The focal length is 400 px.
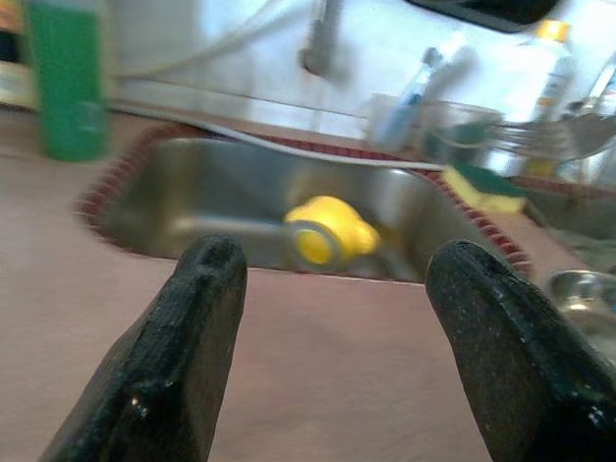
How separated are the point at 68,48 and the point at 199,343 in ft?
1.219

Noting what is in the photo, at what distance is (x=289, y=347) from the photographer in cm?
22.6

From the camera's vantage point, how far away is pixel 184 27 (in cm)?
55.6

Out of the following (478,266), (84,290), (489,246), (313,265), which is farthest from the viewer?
(313,265)

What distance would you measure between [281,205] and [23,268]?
1.307 feet

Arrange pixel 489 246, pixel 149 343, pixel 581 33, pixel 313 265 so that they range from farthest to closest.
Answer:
pixel 581 33
pixel 313 265
pixel 489 246
pixel 149 343

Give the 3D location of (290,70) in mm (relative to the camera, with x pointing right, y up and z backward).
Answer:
(-27, 244, -602)

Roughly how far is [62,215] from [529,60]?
0.614 metres

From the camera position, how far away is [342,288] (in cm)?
28.5

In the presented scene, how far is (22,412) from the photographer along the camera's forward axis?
168mm

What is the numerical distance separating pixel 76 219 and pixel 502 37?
2.114 ft

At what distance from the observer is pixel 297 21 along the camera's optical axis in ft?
1.865

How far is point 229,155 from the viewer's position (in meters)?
0.565

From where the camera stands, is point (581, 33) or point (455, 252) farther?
point (581, 33)

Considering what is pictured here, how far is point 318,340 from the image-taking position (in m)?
0.235

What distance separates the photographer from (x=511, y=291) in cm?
7.5

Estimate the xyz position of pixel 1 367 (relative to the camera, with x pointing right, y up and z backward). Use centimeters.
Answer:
(-14.1, -6.3, -18.3)

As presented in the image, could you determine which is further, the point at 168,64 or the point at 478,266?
the point at 168,64

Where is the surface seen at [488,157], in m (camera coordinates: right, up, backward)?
(0.285, 0.115, -0.624)

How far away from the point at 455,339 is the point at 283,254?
51.2 cm

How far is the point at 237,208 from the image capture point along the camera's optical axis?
0.603 metres

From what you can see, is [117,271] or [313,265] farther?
[313,265]

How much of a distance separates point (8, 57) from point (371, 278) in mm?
421
